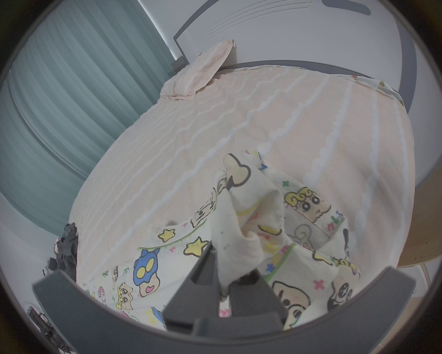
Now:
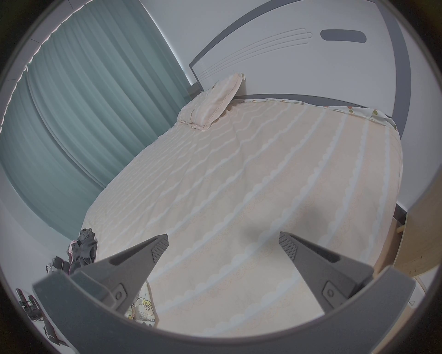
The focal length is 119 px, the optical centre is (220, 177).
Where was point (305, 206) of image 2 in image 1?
[329, 169]
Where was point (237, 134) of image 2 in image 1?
[227, 97]
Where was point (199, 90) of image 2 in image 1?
[184, 64]
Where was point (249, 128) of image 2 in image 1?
[242, 90]
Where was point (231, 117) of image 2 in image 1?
[219, 83]
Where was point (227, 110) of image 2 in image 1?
[215, 78]
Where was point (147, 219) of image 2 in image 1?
[121, 204]
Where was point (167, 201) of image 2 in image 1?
[143, 178]
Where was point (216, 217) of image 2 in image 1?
[204, 192]
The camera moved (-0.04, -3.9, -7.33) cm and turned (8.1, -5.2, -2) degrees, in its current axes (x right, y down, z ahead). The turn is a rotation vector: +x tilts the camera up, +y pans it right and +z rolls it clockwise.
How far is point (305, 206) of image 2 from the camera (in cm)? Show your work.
Match in image 1: (329, 169)
Lens distortion: too large to triangulate
Depth by eye ≈ 17.9 cm
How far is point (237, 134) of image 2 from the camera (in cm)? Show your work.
Match in image 1: (227, 97)
Lens distortion: too large to triangulate
Depth by eye ≈ 42.1 cm
